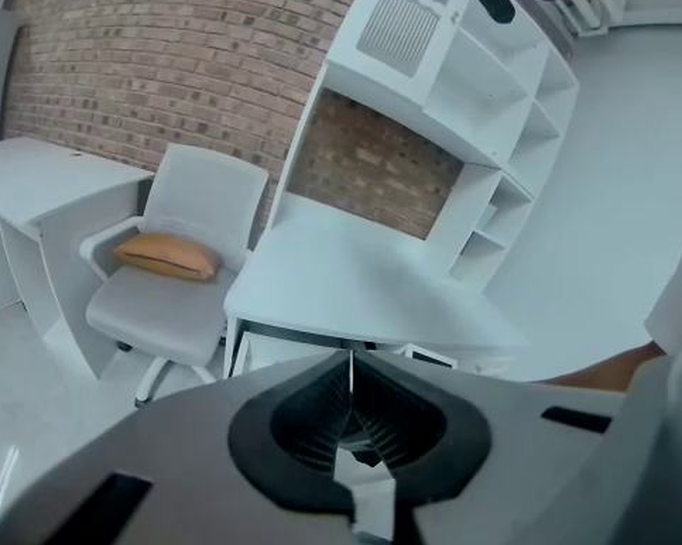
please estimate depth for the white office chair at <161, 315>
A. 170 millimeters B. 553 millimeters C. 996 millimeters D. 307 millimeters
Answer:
B
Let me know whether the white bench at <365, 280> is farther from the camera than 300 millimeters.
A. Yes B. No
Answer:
A
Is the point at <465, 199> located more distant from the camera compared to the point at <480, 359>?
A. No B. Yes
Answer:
B
